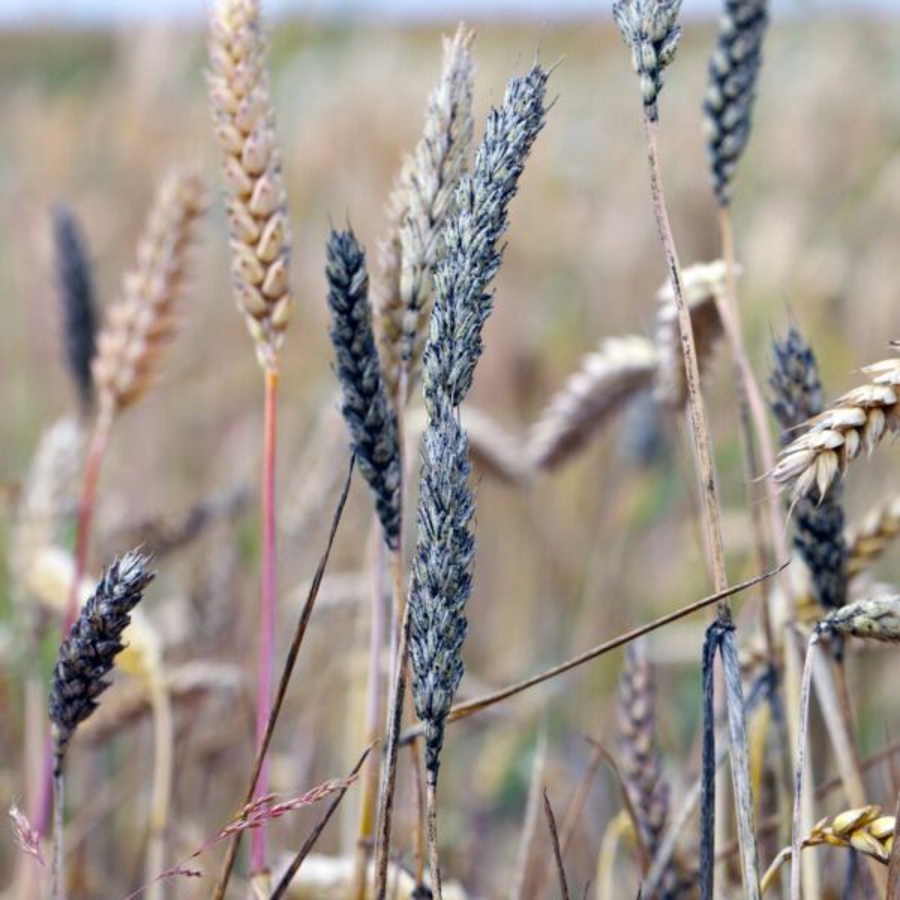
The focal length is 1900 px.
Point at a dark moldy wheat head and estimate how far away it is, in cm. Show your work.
Location: (440, 578)
Endpoints: (431, 779), (446, 404)
Apparent size = sqrt((446 - 431)^2 + (779 - 404)^2) = 375 px
True size: about 8.0 cm
Distance = focal length * true size / apparent size = 1900 * 8.0 / 375 = 40.5 cm
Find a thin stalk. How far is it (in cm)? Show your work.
Location: (264, 611)
Endpoints: (260, 872), (273, 368)
Apparent size = sqrt((273 - 260)^2 + (872 - 368)^2) = 504 px
True size: about 13.6 cm
Distance = focal length * true size / apparent size = 1900 * 13.6 / 504 = 51.3 cm
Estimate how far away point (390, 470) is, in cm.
45.8
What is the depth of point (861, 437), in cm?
42.1
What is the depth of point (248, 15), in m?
0.512
